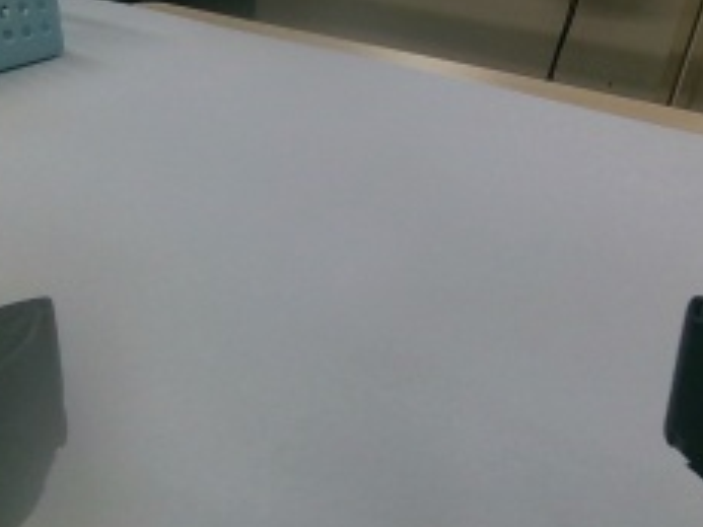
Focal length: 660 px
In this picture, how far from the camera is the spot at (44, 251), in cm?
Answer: 26.3 cm
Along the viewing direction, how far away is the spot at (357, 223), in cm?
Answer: 29.1 cm
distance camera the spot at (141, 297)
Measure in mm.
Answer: 241 mm
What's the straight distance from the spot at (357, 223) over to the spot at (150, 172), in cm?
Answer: 11.2 cm
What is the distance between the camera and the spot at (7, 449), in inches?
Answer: 2.8 in
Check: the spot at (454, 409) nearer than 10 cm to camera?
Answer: no
